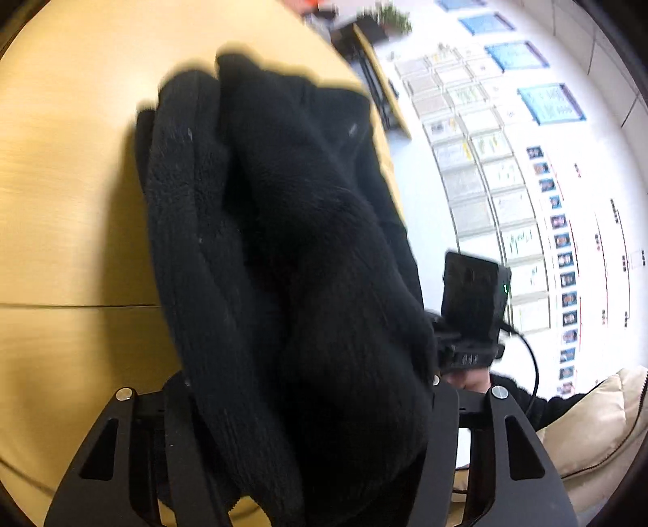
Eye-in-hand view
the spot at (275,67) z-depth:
41 centimetres
